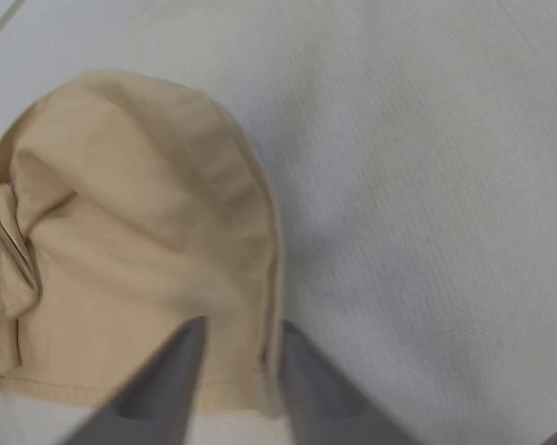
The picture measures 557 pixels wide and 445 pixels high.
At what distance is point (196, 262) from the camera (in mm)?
115

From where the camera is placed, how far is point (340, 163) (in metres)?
0.122

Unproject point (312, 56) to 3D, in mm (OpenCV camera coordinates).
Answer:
(21, -88, 130)

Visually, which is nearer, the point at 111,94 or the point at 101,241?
the point at 111,94

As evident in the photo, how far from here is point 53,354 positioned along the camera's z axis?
145 mm

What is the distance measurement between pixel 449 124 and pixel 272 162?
0.087m

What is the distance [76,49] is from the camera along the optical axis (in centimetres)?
18.7

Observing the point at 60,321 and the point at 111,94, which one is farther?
the point at 60,321

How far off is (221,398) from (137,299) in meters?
0.061

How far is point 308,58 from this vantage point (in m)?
0.130

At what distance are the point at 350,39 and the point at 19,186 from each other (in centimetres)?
22.6

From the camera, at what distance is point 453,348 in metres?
0.104

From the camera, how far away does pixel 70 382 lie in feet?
0.426

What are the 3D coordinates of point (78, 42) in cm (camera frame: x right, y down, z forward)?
(-19.9, -17.7, 18.8)

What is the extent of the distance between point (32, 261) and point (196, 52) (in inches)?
7.53

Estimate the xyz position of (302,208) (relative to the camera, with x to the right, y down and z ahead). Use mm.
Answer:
(11, -6, 124)

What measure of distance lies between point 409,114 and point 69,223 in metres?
0.198

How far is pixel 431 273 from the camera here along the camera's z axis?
109 millimetres

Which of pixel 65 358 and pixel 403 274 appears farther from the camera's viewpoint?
pixel 65 358

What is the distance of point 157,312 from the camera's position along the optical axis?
0.120 metres

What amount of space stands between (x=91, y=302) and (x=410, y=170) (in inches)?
7.06
